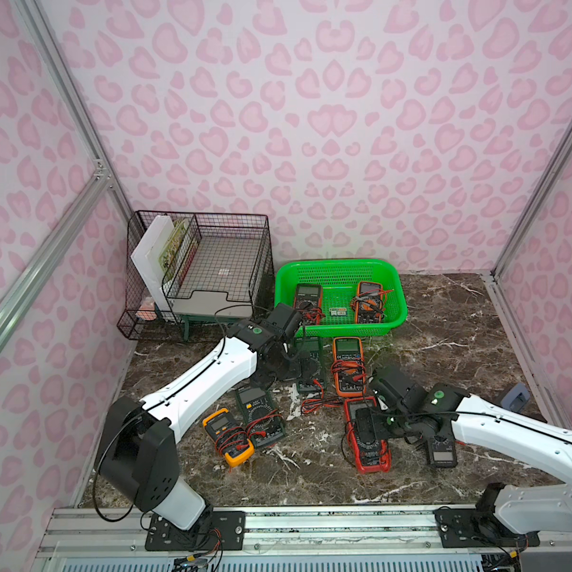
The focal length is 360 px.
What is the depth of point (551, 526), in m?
0.55
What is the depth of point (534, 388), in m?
0.98
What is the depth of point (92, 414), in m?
0.93
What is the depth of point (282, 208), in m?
1.07
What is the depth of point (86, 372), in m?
0.91
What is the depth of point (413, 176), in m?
1.00
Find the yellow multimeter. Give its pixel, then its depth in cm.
(229, 439), 82.6 cm
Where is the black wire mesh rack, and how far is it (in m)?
(187, 266), 1.037 m
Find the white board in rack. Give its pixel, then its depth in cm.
(146, 255), 90.6 cm
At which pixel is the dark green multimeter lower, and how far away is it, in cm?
(260, 407), 89.3 cm
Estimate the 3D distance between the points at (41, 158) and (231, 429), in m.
0.72
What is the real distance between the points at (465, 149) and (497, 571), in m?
0.97
